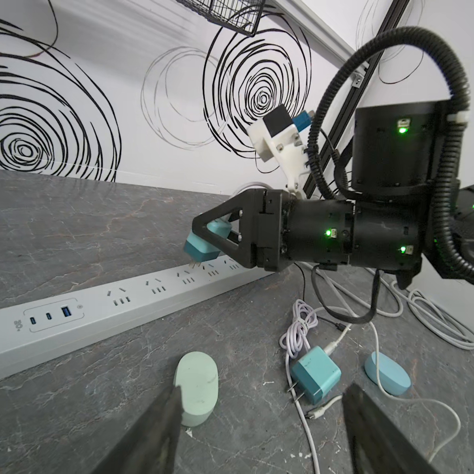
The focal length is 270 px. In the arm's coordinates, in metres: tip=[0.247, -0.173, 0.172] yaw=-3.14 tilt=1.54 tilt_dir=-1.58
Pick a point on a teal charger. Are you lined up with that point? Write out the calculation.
Teal charger: at (202, 247)
Spot straight below the gripper: below the picture
Gap right in the picture ≈ -0.036 m
Gap up in the picture ≈ 0.178 m
Picture right, in the arm's axes = (cos(yaw), sin(yaw)) = (cos(-3.14), sin(-3.14)) = (-1.000, -0.002)
Picture up, in the arm's axes = (-sin(yaw), cos(yaw)) = (0.002, -1.000)
Move = gap right × picture right + gap up × picture up = -0.036 × (-1.000, -0.002) + 0.178 × (0.002, -1.000) = (0.036, -0.178) m
Target = tip + move = (0.247, -0.173) + (0.036, -0.178) = (0.283, -0.351) m
Length of the move = √(0.036² + (-0.178)²) = 0.182 m
Lined up (within 0.02 m)? 0.182 ≥ 0.02, so no
